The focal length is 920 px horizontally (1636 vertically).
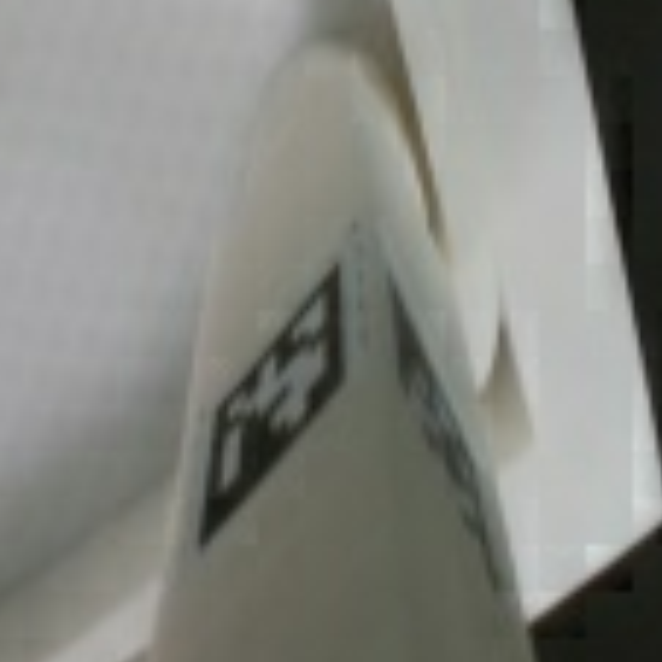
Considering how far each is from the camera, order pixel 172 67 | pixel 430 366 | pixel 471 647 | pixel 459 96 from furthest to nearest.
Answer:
pixel 172 67 → pixel 459 96 → pixel 430 366 → pixel 471 647

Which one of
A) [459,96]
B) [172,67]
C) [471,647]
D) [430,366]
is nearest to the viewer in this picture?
[471,647]

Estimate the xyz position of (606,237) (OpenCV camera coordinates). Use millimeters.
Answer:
(49, -9, 166)

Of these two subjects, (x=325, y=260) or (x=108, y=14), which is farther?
(x=108, y=14)

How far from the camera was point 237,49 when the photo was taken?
0.18m

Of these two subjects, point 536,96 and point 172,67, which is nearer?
point 536,96

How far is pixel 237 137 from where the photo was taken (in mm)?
185

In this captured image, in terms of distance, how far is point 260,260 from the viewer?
138mm

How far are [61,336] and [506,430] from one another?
0.09 m

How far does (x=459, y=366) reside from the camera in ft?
0.44

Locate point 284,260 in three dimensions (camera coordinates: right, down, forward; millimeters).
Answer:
(-7, -6, 131)

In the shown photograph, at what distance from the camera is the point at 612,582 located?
211 millimetres

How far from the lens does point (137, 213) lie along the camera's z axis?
18.7 centimetres

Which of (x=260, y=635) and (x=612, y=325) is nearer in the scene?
(x=260, y=635)

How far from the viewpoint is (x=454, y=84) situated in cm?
15.9

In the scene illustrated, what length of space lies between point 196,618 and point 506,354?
97 millimetres

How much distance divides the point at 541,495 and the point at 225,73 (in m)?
0.08

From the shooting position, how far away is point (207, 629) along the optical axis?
0.09 metres

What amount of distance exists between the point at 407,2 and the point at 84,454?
0.09 meters

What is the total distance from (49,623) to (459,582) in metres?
0.13

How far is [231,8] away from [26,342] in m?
0.06

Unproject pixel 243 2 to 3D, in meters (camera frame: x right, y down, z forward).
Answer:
(-0.017, -0.036, 0.179)

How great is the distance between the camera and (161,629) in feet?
0.32
